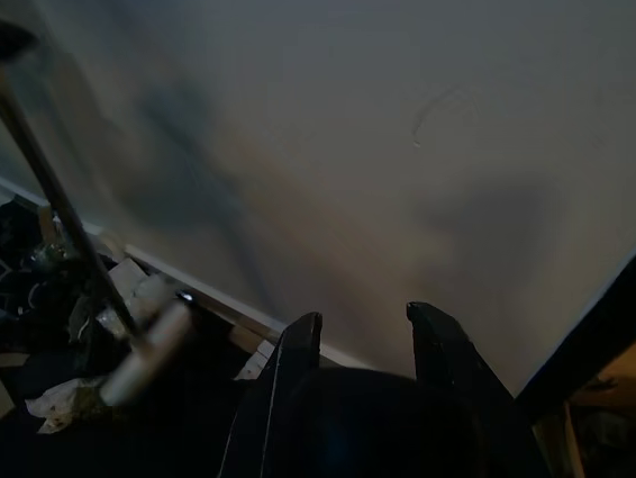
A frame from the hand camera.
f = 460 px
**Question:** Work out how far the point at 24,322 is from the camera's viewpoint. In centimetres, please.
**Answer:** Depth: 84.9 centimetres.

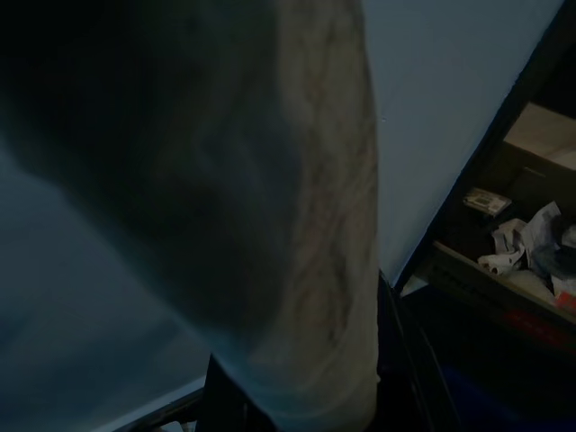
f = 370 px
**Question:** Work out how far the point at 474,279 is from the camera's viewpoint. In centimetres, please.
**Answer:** Depth: 65.8 centimetres.

